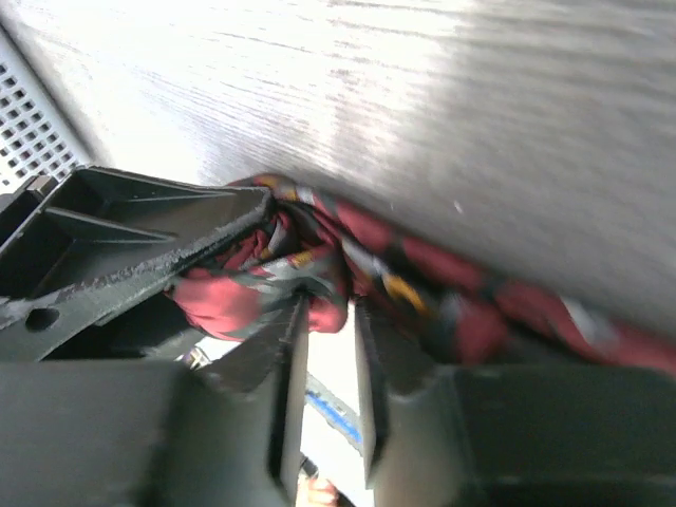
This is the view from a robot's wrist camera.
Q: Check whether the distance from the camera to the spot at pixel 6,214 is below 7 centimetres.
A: no
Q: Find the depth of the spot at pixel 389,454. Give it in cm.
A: The depth is 6.4 centimetres.
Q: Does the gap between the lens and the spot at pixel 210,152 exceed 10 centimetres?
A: yes
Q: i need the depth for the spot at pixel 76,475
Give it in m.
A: Maybe 0.029 metres.
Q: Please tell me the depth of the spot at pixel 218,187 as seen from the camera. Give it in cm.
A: Maybe 16.1 centimetres.
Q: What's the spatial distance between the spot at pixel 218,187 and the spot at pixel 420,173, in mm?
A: Estimated: 91 millimetres.
